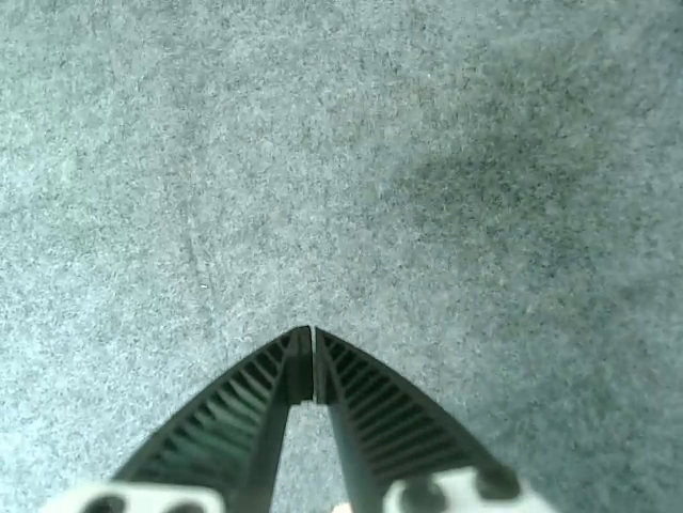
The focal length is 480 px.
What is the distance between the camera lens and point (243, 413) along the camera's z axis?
0.314 ft

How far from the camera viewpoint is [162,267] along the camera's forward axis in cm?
26.9

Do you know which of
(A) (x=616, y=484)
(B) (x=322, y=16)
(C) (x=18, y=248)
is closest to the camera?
(A) (x=616, y=484)

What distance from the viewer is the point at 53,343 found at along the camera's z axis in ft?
0.921

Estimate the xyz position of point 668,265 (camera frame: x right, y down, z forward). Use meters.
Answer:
(0.153, 0.003, 0.224)

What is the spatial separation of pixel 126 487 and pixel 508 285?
20.0 cm

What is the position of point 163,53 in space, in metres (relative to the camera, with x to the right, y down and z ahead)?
(-0.099, -0.115, 0.273)

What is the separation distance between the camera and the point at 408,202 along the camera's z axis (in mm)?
246

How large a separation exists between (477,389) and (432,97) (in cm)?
14.7

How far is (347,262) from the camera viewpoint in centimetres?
25.1

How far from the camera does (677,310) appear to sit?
0.223m

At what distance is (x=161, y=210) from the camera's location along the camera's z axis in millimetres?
270

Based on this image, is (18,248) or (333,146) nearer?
(333,146)

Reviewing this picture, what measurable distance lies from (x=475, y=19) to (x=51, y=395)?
0.310 metres

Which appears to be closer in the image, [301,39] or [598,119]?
[598,119]

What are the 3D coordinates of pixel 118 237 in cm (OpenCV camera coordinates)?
(-12.5, -1.2, 27.4)

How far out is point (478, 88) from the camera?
0.793 feet

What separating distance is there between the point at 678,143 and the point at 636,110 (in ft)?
0.079

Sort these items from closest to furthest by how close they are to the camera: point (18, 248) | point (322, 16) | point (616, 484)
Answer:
point (616, 484)
point (322, 16)
point (18, 248)

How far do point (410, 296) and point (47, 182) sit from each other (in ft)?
0.721

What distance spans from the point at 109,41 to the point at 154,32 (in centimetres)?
2.8

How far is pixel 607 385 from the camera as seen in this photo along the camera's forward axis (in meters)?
0.227

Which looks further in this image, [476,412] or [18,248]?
[18,248]
